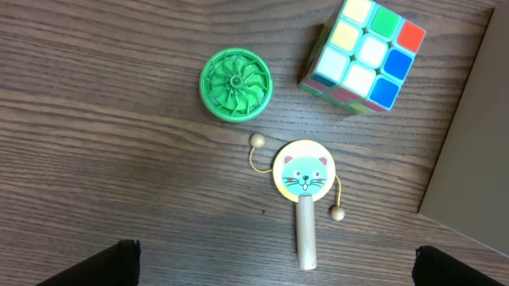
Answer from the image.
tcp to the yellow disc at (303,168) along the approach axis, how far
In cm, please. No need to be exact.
about 12 cm

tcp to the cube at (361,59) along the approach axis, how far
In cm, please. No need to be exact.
about 11 cm

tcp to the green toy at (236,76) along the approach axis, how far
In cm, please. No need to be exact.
about 13 cm

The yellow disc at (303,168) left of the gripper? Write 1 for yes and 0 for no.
0

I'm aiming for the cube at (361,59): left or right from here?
right

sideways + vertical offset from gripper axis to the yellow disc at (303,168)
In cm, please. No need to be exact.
2 cm to the right, 4 cm down

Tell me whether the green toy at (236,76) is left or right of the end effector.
left

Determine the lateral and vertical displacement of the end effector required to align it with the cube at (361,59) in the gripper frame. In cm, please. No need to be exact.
5 cm to the right, 5 cm up

